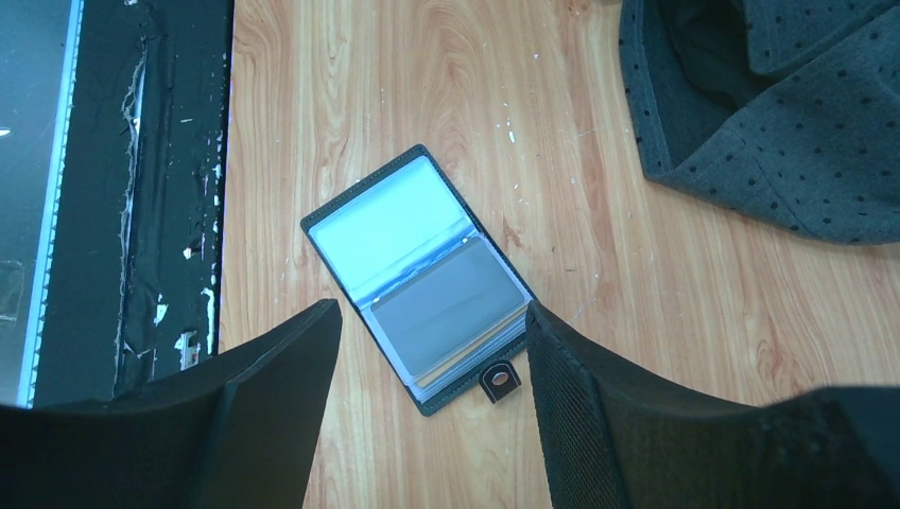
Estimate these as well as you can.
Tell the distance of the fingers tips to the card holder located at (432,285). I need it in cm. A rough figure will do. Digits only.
14
